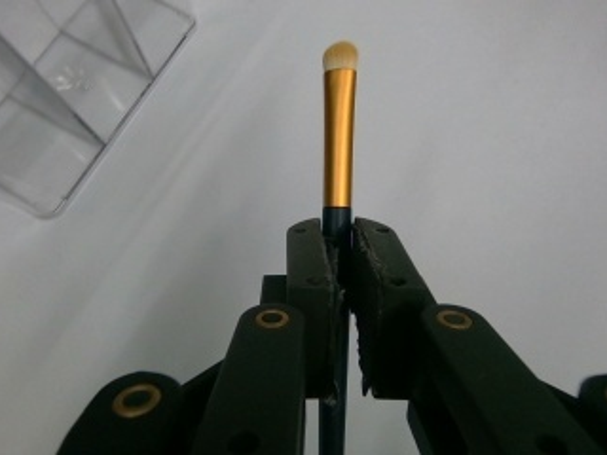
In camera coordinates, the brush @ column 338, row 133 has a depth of 8.9 cm.
